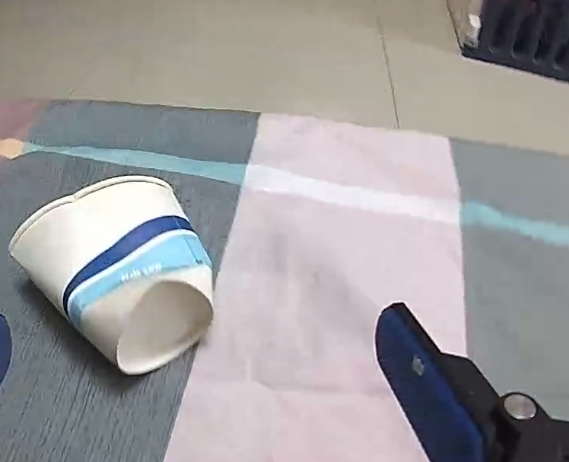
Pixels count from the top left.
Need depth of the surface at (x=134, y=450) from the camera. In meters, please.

~0.19 meters

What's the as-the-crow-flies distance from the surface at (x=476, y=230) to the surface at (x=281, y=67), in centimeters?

~103 centimeters

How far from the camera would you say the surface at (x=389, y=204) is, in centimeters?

~28 centimeters

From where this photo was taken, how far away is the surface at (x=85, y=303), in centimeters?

~18 centimeters

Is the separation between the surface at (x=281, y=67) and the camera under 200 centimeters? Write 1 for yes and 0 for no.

1

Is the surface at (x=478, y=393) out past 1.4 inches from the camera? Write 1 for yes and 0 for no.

1

